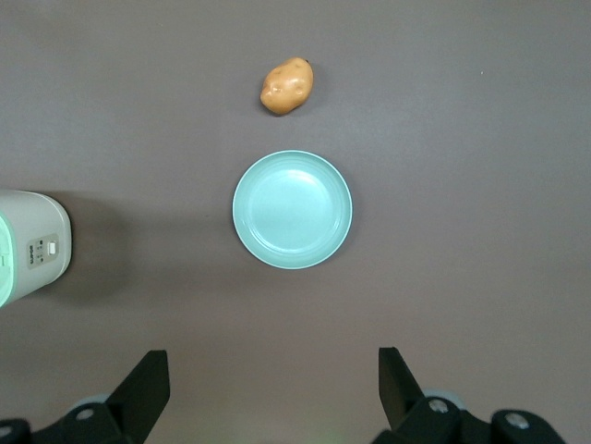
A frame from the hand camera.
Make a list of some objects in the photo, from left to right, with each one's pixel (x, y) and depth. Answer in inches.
brown potato: [289, 84], 20.8 in
turquoise plate: [292, 209], 23.6 in

